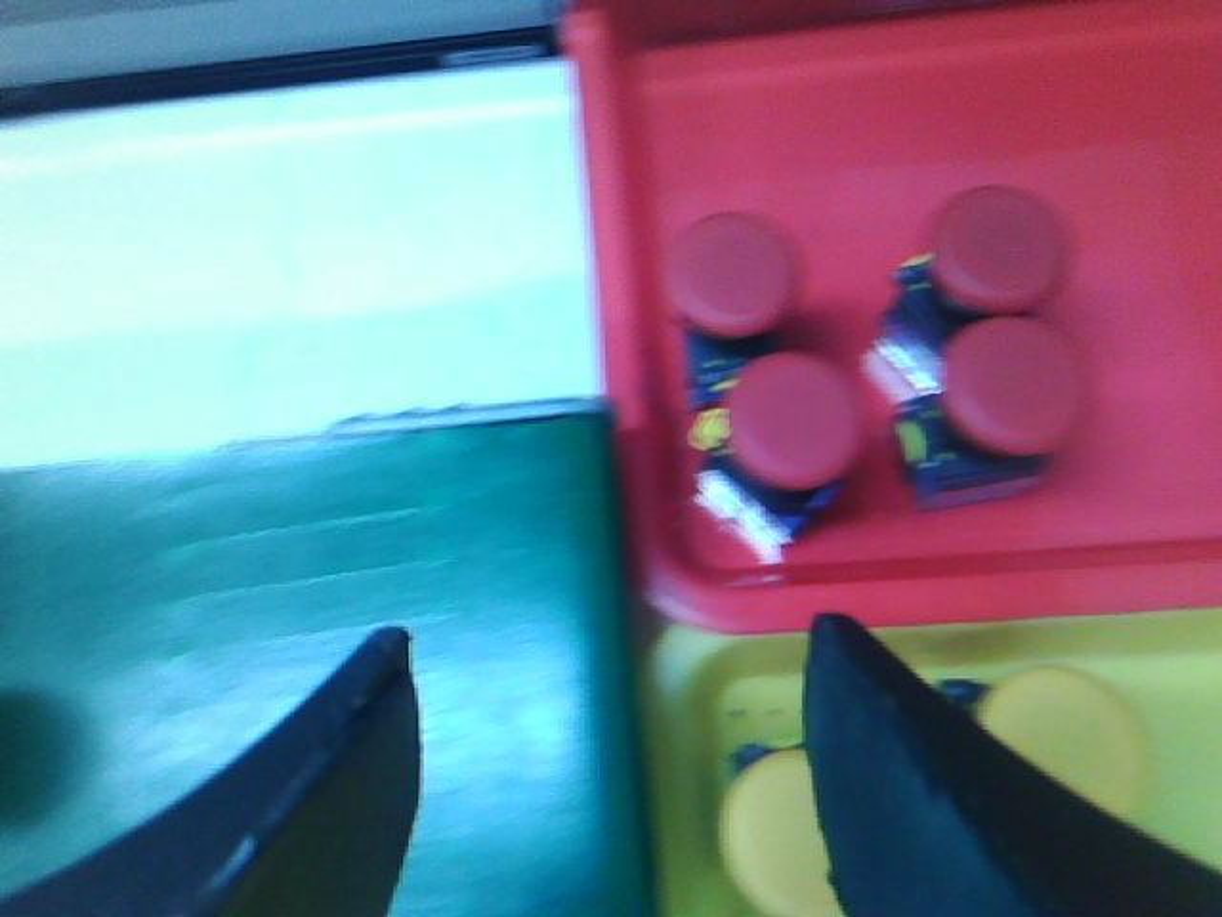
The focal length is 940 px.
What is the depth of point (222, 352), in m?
0.356
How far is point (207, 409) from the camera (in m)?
0.350
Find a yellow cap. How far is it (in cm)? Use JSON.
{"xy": [1062, 717], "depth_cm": 22.1}
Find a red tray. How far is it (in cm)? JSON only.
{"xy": [842, 128], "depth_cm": 35.9}
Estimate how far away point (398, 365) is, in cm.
34.8
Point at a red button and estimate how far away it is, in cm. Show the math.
Position in the image: (795, 411)
Opposite edges: (782, 354), (805, 488)
Span in the image = √((805 − 782)² + (488 − 354)²) = 136 px
Actual span ≈ 3.6 cm
Depth = focal length × actual span ÷ span in the image = 940 × 3.6 ÷ 136 = 24.9 cm
